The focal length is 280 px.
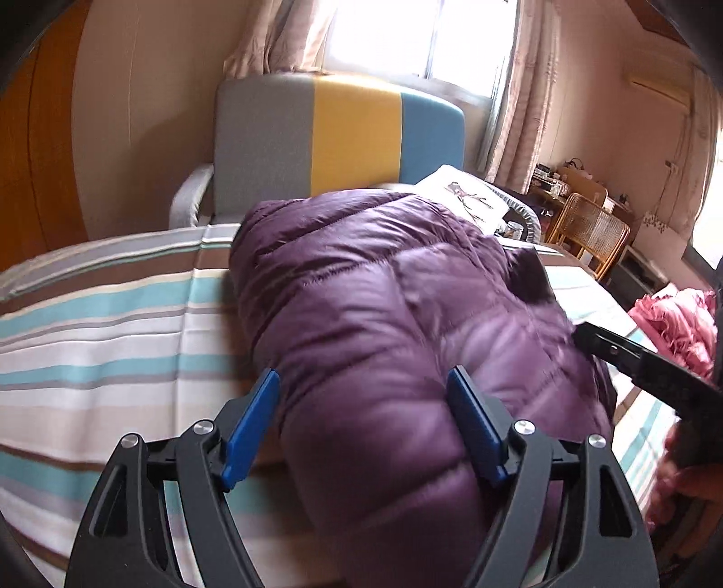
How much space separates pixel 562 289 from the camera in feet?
1.472

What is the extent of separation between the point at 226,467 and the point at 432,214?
0.251 metres

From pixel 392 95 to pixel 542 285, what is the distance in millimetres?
1101

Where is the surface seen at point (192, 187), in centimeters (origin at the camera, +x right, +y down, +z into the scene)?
(-46.1, -31.1, 61.7)

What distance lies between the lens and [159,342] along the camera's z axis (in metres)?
0.182

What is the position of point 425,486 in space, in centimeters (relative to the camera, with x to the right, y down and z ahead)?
(2.2, 6.3, 7.7)

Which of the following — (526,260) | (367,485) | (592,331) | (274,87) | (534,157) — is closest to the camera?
(367,485)

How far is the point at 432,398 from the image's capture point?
109mm

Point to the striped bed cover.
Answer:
[100, 325]

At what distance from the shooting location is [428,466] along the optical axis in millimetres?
82

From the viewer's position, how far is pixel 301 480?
104mm

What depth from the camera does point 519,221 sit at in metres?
1.013

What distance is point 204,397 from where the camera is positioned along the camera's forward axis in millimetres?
157

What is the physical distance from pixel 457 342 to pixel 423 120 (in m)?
1.248

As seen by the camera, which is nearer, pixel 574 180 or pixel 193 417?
pixel 193 417

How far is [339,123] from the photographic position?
3.060 feet

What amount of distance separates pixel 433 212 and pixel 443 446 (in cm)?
22.0

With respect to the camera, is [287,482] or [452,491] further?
[287,482]
